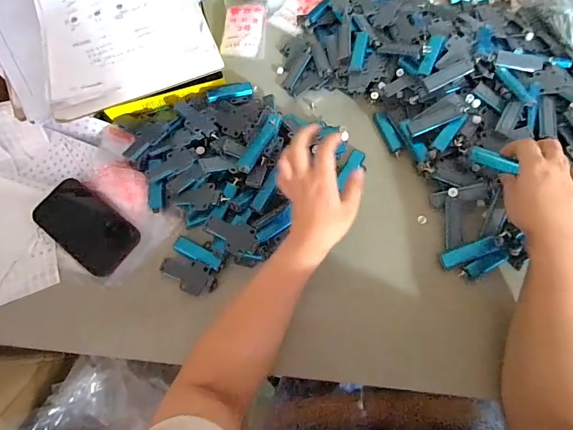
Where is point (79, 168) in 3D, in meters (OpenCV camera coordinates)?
(-0.327, -0.074, 0.551)

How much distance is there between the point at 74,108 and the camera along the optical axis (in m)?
0.44

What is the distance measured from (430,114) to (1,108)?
0.66 metres

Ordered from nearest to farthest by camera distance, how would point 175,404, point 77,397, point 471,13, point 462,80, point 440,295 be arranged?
point 175,404 < point 440,295 < point 462,80 < point 471,13 < point 77,397

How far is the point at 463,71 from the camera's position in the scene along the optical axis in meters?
0.49

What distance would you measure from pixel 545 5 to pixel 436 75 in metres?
0.28

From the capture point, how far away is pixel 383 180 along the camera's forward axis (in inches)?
20.29

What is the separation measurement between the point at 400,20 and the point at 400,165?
10.78 inches

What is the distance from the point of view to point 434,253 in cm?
46.2

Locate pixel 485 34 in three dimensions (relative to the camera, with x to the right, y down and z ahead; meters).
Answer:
(0.313, -0.284, 0.532)

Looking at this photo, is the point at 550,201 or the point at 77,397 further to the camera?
the point at 77,397

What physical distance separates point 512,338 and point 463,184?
0.686ft

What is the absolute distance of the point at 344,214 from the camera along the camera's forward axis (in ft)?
1.29

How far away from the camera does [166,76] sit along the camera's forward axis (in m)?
0.46

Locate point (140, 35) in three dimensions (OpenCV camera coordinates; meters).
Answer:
(-0.207, -0.255, 0.491)

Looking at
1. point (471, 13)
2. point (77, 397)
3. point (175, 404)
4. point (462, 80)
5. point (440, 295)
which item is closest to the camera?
point (175, 404)

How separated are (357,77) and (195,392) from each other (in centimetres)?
49.4

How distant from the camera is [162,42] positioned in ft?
1.57

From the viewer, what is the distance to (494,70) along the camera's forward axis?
1.664 ft

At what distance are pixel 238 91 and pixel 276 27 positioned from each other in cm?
17.8

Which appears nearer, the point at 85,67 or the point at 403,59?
the point at 85,67

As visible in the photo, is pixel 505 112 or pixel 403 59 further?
pixel 403 59

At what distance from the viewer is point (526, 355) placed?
0.38m
